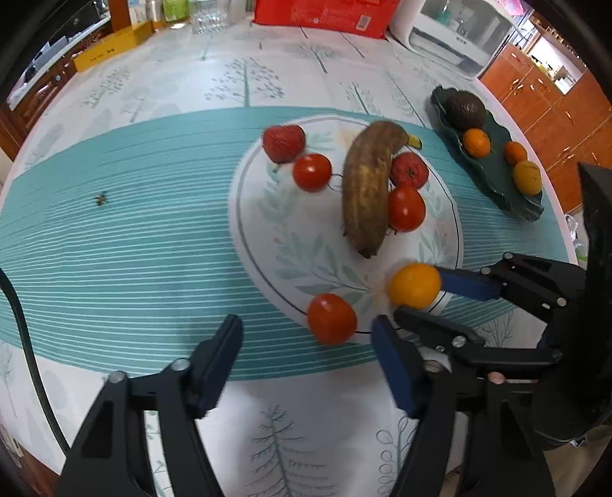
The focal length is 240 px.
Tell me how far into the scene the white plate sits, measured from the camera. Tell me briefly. About 15.7 cm from the camera.
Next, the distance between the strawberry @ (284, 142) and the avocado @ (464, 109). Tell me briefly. Looks like 24.3 cm.
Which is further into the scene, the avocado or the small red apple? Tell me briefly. Probably the avocado.
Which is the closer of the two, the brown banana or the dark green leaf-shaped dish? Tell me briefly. The brown banana.
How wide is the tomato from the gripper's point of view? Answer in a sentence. It's about 2.6 cm across.
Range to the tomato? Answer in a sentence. The depth is 12.0 cm.
